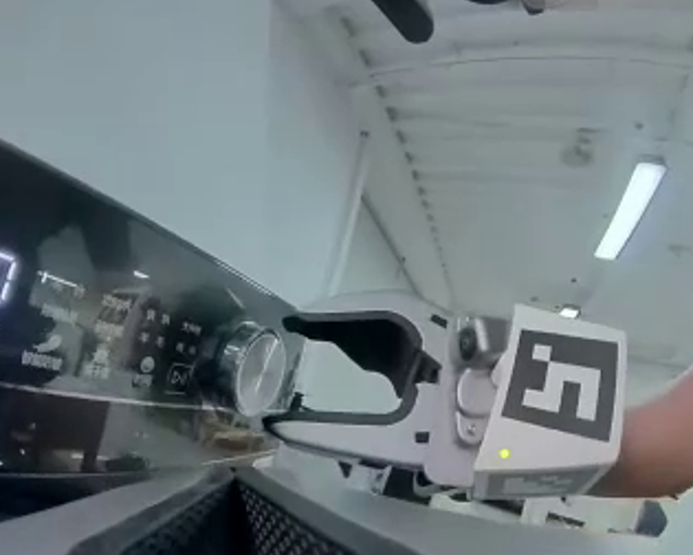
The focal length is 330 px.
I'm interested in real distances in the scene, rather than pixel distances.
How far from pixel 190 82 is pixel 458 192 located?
2.783 meters

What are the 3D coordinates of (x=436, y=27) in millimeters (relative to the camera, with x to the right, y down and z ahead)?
(594, -1401, 1757)

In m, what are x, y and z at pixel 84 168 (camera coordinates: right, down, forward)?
(-0.689, -0.327, 0.701)

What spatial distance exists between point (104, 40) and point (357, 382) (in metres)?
3.329

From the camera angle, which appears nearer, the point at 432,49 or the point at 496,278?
the point at 432,49

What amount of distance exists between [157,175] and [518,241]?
3.824 meters

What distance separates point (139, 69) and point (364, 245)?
2.422 m

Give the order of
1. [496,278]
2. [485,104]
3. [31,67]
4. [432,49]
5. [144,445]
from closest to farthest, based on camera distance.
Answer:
[144,445]
[31,67]
[432,49]
[485,104]
[496,278]

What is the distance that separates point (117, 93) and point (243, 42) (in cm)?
69.3

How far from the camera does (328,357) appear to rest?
2.631m

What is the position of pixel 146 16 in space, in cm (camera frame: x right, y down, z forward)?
(-57.4, -89.1, 81.0)

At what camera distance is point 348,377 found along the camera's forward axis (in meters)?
3.131

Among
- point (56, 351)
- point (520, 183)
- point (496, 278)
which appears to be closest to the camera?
point (56, 351)

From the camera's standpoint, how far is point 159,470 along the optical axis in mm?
156

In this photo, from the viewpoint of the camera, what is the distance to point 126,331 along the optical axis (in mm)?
135

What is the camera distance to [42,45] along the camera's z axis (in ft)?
1.763

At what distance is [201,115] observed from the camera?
1.073 m

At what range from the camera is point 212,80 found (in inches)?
43.38

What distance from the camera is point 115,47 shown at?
28.88 inches

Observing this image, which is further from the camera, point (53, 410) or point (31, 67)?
point (31, 67)

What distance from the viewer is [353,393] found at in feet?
10.905

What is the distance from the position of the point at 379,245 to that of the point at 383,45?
1907 mm

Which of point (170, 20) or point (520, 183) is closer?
point (170, 20)
